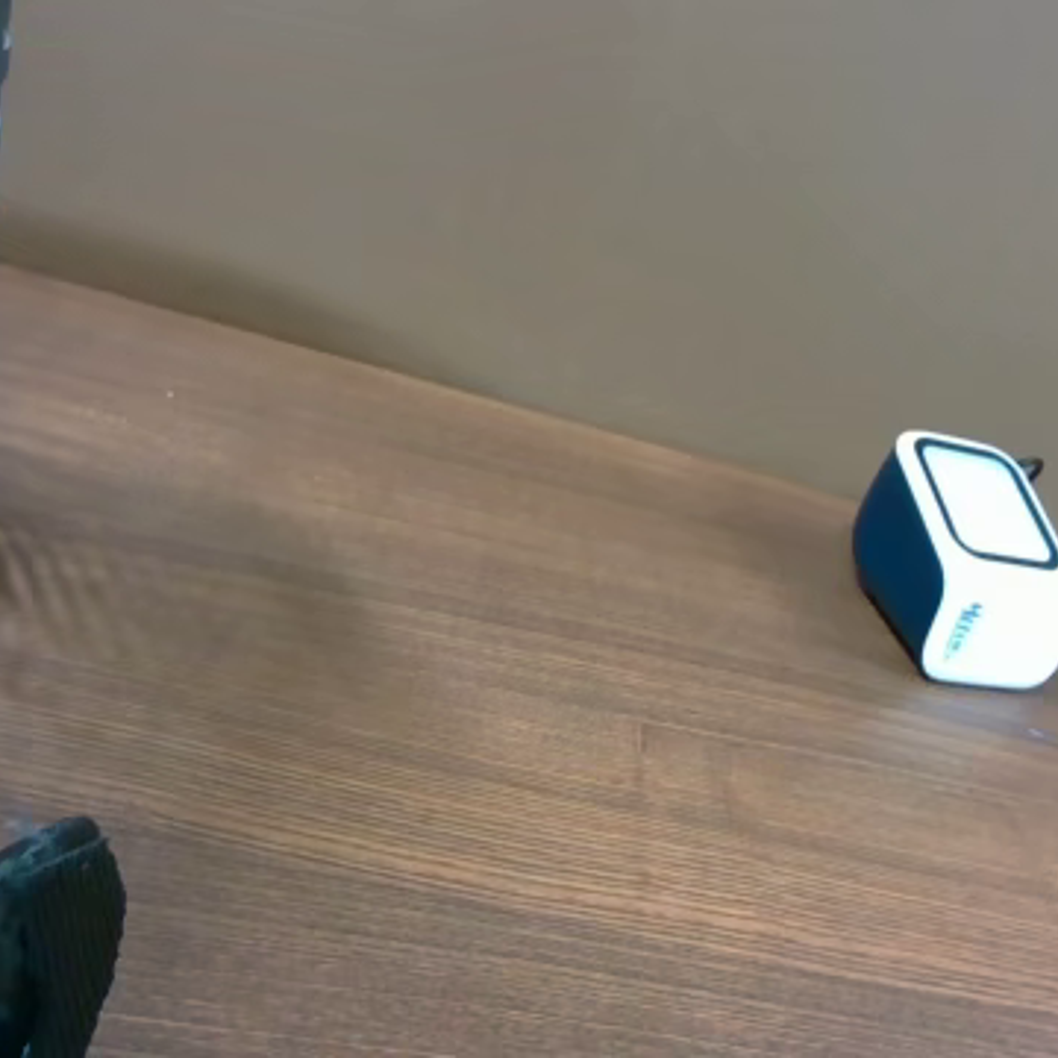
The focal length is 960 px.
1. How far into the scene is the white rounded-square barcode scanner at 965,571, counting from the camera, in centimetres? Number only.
46.9
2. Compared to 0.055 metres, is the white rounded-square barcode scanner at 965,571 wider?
yes
